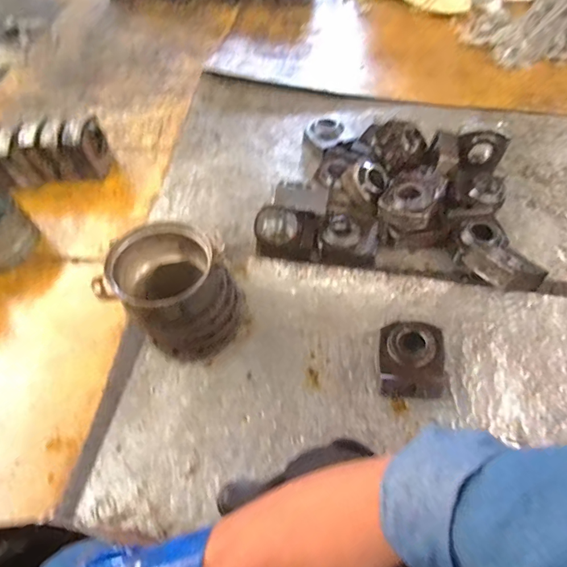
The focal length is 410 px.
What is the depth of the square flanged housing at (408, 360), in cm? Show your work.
Opposite edges: (412, 321), (412, 398)
Actual size ≈ 20.1 cm
Apparent size = 398 - 321 = 77 px
Distance from the camera = focal length * actual size / apparent size = 410 * 20.1 / 77 = 107.0 cm
